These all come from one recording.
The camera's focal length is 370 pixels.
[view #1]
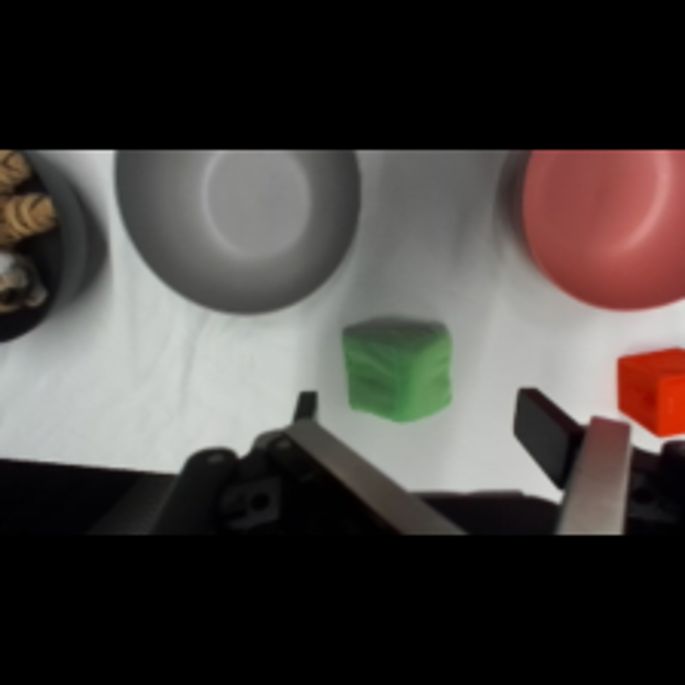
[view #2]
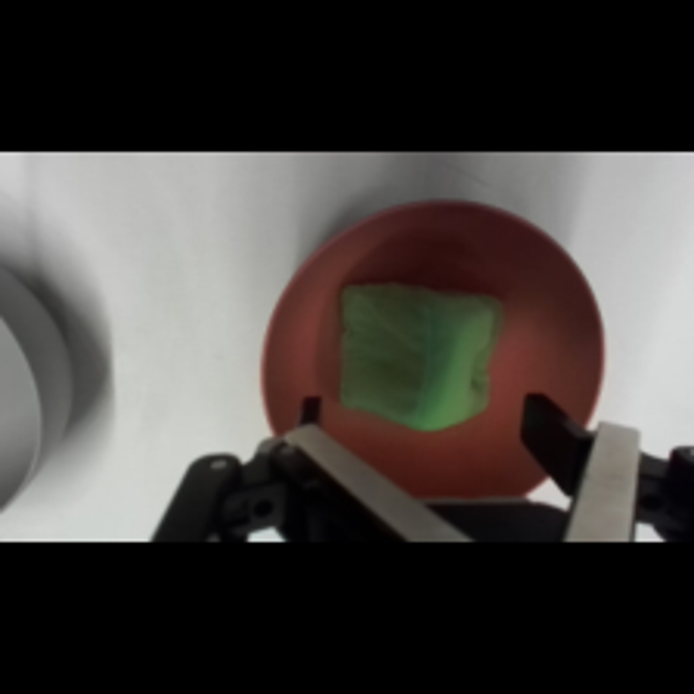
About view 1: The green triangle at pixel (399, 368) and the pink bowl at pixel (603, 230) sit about 0.21 m from each other.
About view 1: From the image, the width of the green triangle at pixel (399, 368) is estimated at 0.10 m.
